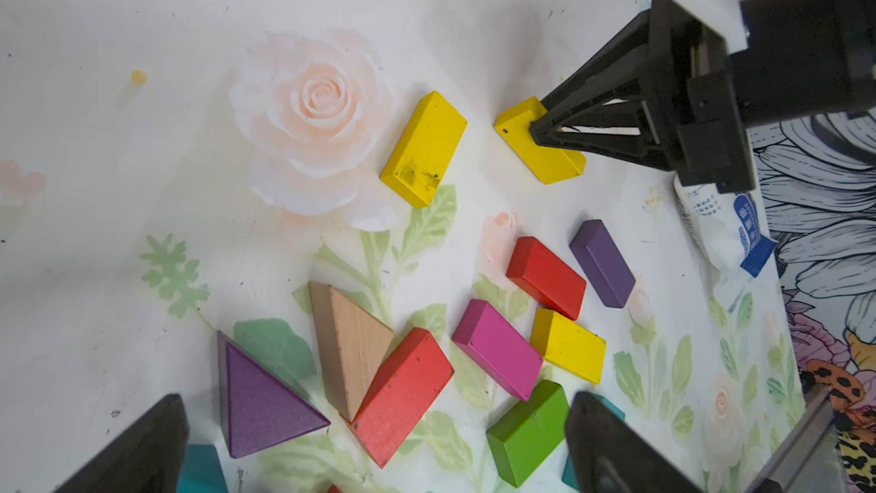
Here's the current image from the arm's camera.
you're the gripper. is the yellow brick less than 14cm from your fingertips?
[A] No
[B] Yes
A
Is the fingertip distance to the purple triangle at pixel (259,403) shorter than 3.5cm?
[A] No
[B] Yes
A
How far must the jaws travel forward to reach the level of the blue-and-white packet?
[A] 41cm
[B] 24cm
B
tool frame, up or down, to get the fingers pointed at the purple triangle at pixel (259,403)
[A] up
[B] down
B
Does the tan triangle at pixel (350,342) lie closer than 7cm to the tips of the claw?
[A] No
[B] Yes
A
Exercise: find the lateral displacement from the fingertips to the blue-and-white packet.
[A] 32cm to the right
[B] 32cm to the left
A
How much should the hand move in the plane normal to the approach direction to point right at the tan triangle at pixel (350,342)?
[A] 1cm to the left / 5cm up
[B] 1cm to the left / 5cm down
B
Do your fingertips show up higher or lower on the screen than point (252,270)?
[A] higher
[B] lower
B
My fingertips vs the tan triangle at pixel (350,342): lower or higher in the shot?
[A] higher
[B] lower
B
